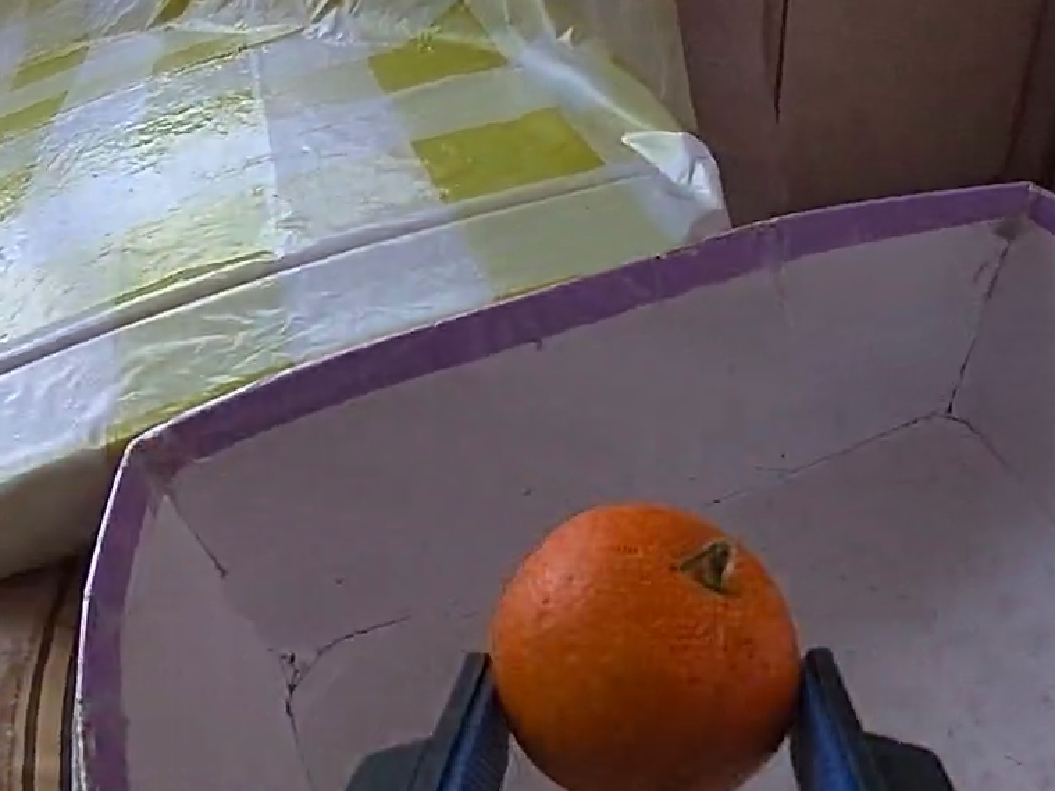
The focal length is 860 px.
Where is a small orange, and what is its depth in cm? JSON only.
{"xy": [644, 641], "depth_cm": 10.3}
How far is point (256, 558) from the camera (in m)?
0.233
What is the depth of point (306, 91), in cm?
33.6
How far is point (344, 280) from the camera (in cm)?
23.5
